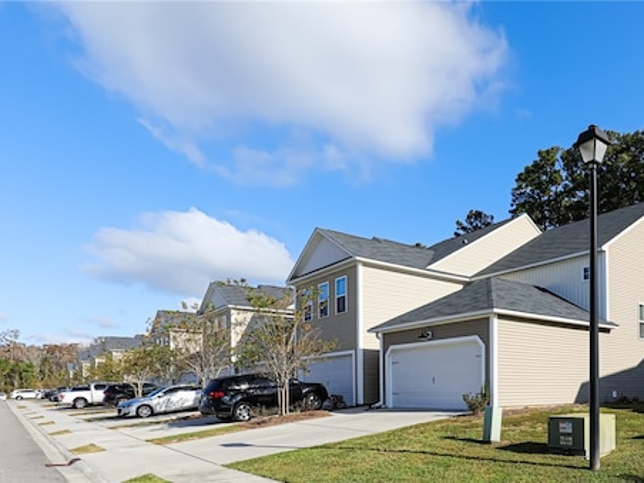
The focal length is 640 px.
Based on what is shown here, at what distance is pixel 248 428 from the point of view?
1846cm

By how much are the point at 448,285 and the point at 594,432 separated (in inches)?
762

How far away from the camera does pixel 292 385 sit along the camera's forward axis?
72.8 feet

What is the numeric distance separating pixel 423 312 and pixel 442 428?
26.1 feet

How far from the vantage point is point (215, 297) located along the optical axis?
44031 millimetres

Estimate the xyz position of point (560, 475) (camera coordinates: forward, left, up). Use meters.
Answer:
(8.82, -3.38, -3.31)

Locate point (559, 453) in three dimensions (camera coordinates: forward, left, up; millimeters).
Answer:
(10463, -3982, -3569)

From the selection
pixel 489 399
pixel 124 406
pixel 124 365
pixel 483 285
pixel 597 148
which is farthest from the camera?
pixel 124 365

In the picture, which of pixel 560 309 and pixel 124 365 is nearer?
pixel 560 309

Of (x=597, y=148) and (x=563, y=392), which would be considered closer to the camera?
(x=597, y=148)

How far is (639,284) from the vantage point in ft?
76.4

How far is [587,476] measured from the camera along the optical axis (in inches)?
337

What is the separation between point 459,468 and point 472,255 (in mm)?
19845

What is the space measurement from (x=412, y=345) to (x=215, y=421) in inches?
289

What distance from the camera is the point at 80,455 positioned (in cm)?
1553

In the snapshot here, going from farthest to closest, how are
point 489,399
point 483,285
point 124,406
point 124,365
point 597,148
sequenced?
1. point 124,365
2. point 124,406
3. point 483,285
4. point 489,399
5. point 597,148

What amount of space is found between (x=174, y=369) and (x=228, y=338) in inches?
235

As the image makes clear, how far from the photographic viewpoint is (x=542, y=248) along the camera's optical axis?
27054mm

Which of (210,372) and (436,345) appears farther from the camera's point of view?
(210,372)

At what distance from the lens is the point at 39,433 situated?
2316cm

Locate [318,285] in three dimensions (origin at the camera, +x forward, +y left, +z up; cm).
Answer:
(2889, 14, -199)

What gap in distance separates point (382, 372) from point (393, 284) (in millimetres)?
4576

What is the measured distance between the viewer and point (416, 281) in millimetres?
27353
